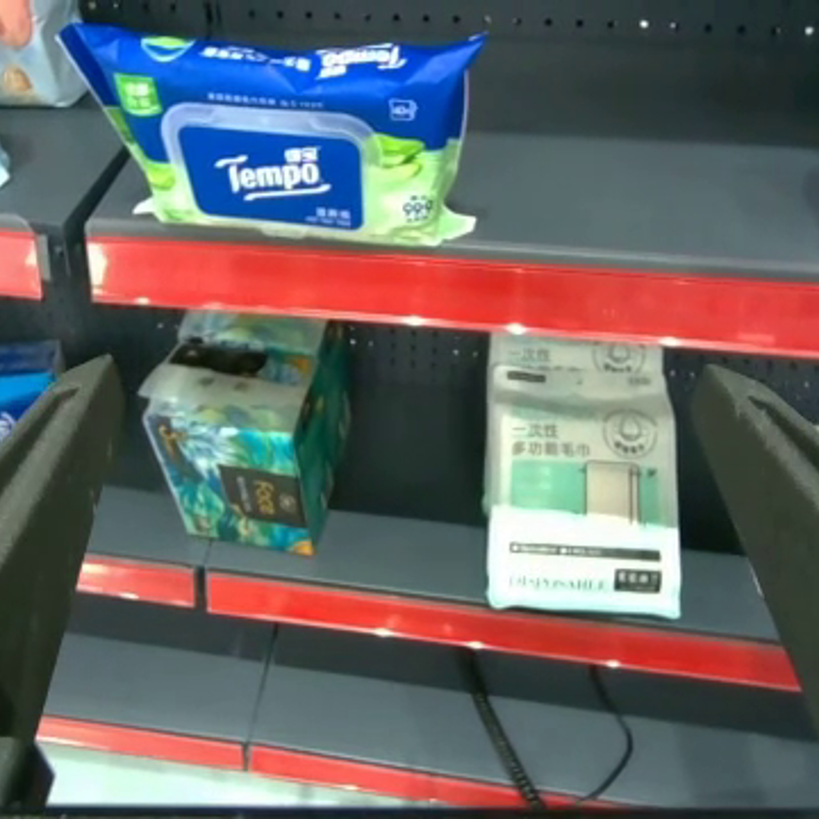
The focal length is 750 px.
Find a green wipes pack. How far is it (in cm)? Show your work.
Pixel: (294, 144)
Edges: (116, 129), (461, 141)
Span in pixels = √((461 − 116)² + (141 − 129)²) = 345 px
Real span ≈ 17.5 cm
Distance = focal length × real span / span in pixels = 750 × 17.5 / 345 = 38.0 cm
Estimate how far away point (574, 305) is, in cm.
40.2
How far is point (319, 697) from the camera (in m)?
0.95
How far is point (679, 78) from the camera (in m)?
0.53
